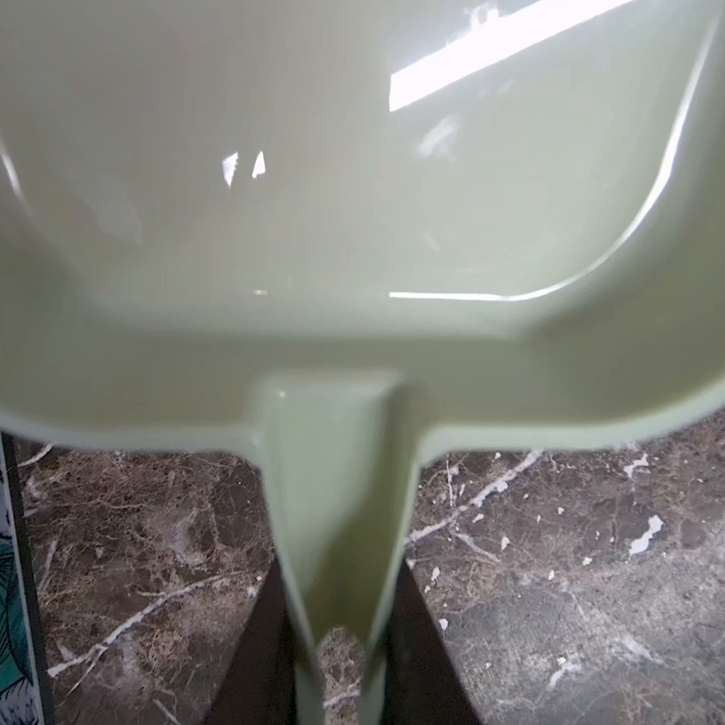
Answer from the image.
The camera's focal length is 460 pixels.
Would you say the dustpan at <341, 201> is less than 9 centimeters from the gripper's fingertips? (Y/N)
Y
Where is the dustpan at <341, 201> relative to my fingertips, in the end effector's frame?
right by 0.1 centimeters / up by 7.1 centimeters / forward by 0.9 centimeters
